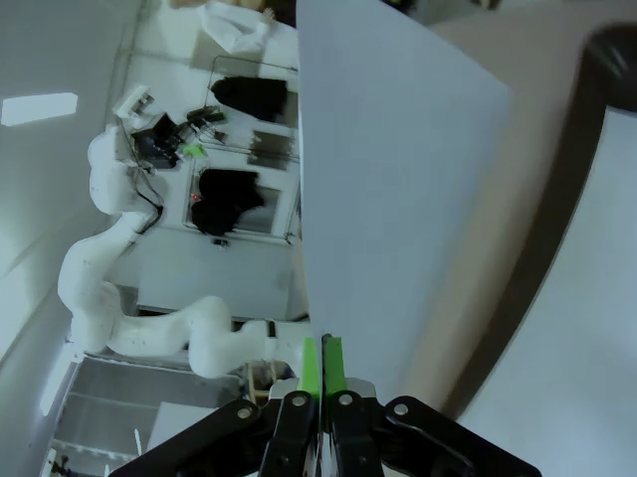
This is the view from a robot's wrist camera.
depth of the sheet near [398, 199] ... 14.6 centimeters
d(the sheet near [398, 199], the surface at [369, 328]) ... 5.9 centimeters
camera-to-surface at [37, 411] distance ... 232.0 centimeters
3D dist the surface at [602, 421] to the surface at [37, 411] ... 378.1 centimeters
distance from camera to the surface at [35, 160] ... 220.7 centimeters
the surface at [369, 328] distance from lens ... 15.9 centimeters
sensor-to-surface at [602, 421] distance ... 14.9 centimeters
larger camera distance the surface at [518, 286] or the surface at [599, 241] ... the surface at [518, 286]
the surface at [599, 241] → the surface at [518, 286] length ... 6.8 centimeters
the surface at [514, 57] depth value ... 27.0 centimeters
